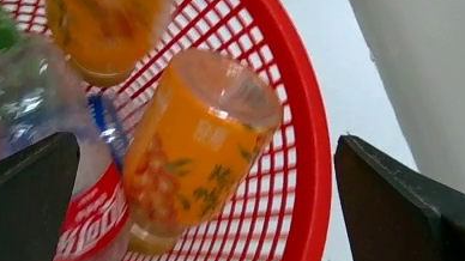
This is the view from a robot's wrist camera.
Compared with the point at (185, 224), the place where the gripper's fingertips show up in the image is higher.
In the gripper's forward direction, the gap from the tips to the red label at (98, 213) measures 0.018 metres.
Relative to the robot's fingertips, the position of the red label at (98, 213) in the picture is lower.
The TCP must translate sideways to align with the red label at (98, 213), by 0.055 metres left.
